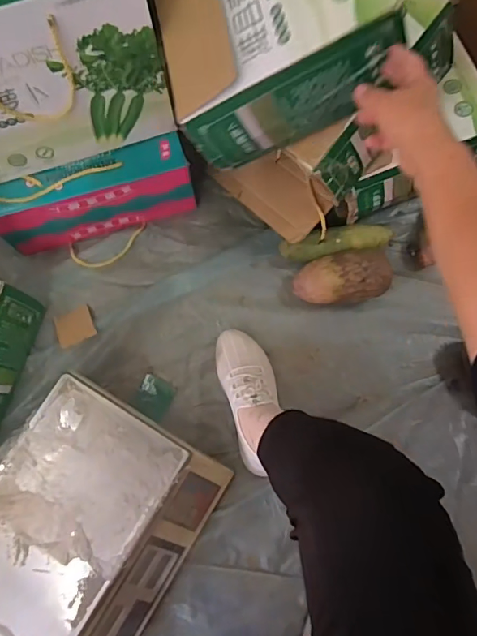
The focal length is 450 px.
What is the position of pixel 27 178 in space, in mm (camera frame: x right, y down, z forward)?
(-339, -225, 726)

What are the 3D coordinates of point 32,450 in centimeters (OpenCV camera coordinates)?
(-30.2, 19.5, 66.5)

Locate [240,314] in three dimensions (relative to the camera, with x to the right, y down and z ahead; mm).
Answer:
(4, -7, 817)

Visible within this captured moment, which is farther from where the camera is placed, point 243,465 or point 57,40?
point 243,465

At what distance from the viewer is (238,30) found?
0.533m

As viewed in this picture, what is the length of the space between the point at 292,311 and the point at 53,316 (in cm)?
43.1

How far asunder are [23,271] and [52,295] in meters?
0.084

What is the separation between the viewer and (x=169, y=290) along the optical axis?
82.3 centimetres

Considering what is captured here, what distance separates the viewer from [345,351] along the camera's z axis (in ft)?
2.629

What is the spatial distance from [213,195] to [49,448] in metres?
0.524

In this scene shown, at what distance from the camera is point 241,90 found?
528 mm

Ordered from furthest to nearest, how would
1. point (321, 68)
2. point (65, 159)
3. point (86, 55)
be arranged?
1. point (65, 159)
2. point (86, 55)
3. point (321, 68)

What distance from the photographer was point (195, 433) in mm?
770

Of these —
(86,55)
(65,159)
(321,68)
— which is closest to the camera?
(321,68)

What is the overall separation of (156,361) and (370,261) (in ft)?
1.323

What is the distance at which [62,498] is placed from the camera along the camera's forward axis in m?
0.655

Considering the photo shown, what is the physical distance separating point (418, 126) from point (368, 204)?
40.1 centimetres

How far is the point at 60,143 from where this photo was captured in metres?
0.698

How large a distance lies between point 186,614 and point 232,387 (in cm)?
35.9

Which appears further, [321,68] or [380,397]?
[380,397]

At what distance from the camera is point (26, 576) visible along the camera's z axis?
627mm

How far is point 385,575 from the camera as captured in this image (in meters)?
0.342

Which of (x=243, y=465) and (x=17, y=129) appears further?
(x=243, y=465)
